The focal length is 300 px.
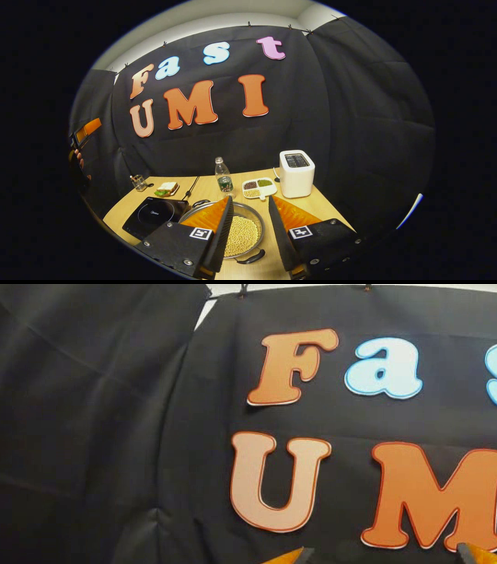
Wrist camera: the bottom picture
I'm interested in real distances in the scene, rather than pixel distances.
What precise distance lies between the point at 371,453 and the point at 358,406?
15.2cm

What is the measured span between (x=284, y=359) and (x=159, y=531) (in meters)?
0.758

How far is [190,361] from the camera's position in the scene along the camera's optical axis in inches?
42.49

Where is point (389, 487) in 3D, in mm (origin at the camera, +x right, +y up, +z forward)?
(327, -180, 630)

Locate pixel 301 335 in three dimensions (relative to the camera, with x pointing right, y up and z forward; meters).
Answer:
(0.158, 0.329, 0.919)

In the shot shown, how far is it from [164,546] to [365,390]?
0.845 m

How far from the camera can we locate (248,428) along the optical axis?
0.897m

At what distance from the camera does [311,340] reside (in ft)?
2.932

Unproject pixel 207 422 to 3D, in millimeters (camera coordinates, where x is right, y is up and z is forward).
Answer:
(-137, 4, 969)

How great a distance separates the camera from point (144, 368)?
96.6 cm

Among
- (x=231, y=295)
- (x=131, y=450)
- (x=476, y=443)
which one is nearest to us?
(x=476, y=443)

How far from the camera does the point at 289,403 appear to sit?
0.853 meters

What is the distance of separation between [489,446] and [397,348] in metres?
0.415

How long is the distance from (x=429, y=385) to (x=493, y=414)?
19.6cm

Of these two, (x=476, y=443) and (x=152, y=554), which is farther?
(x=152, y=554)

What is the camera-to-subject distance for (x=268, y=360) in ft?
3.094

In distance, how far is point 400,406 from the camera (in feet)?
2.233

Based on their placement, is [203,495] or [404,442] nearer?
[404,442]

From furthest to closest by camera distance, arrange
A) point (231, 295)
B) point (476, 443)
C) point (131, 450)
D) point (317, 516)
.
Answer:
point (231, 295) → point (131, 450) → point (317, 516) → point (476, 443)

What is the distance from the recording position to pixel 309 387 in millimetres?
839

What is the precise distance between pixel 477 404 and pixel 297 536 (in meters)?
0.623

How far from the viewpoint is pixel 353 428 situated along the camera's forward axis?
28.59 inches

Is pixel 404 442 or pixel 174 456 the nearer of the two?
pixel 404 442
